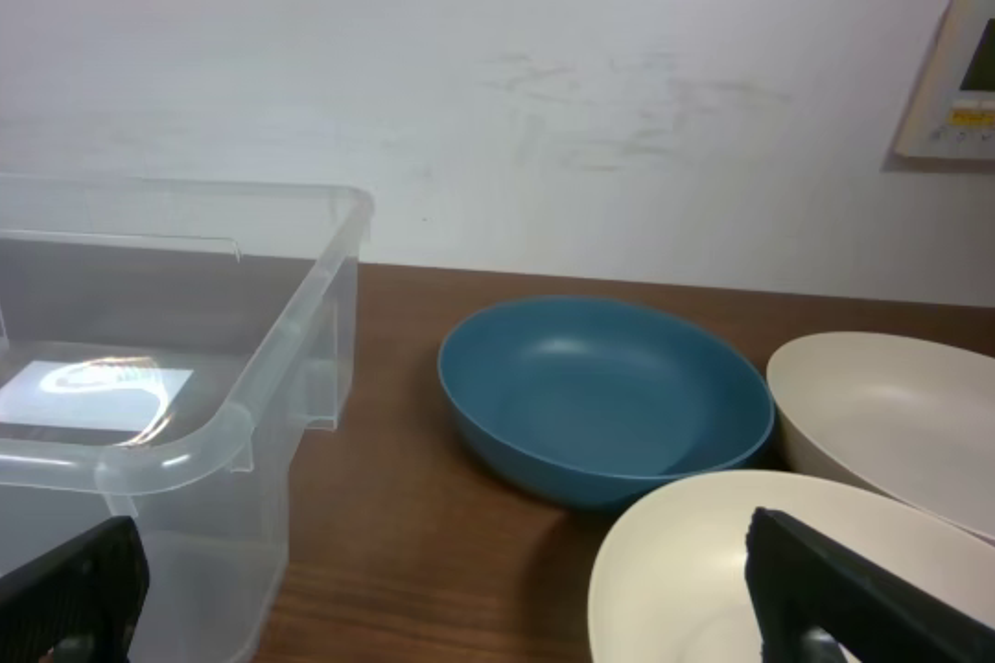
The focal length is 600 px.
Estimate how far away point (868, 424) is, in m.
0.40
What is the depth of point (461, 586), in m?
0.29
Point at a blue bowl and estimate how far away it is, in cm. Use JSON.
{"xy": [610, 404], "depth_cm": 41.6}
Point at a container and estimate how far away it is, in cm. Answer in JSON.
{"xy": [102, 323], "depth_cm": 45.6}
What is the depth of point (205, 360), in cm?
45.1
